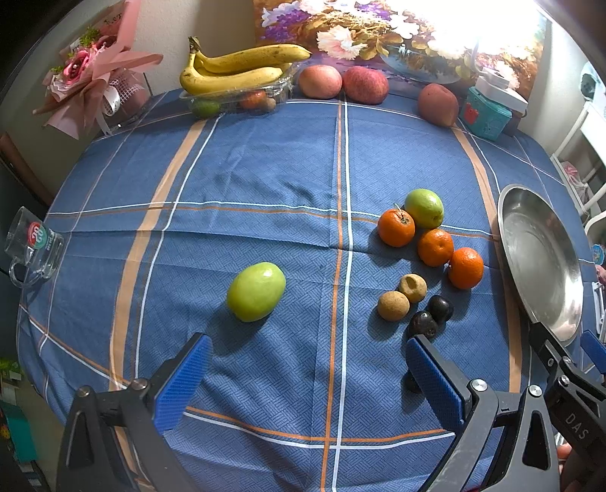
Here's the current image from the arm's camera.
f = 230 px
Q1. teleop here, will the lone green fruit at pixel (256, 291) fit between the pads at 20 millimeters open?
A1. no

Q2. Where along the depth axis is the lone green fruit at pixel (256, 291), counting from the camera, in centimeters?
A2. about 16.5 centimeters

